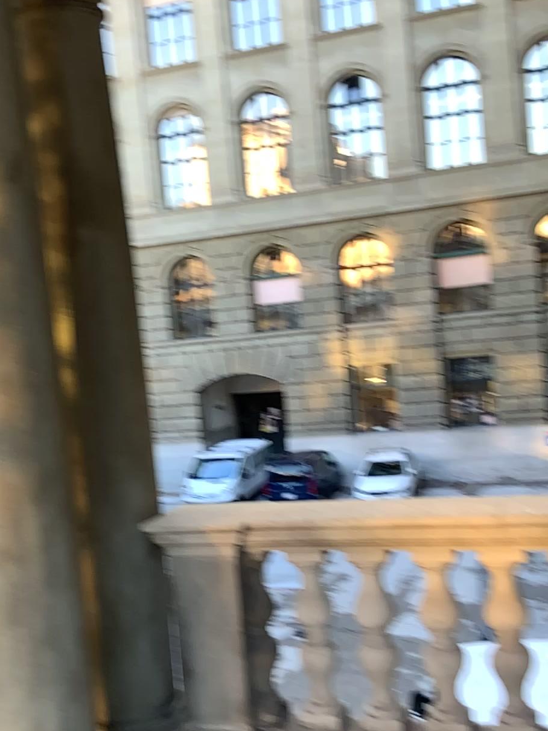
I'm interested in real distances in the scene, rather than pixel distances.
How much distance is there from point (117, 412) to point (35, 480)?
67 centimetres

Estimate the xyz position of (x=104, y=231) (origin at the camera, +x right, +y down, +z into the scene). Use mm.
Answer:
(-631, -499, 3551)

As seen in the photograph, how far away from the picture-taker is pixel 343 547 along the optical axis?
3368mm

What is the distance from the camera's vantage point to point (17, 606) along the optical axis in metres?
2.91

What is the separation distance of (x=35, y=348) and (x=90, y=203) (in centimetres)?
79

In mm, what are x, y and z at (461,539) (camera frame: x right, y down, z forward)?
(624, 579, 3221)

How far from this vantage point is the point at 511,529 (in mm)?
3169

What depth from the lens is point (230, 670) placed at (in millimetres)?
3480

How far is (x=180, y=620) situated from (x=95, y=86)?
2030 mm

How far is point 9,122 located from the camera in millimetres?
2954

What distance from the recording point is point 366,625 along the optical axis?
3.40 m

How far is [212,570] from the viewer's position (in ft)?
11.2

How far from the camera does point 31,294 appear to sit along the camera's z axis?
9.74 feet

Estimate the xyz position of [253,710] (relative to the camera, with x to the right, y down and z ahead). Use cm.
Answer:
(-8, 129, 354)

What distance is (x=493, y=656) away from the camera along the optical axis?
3304mm
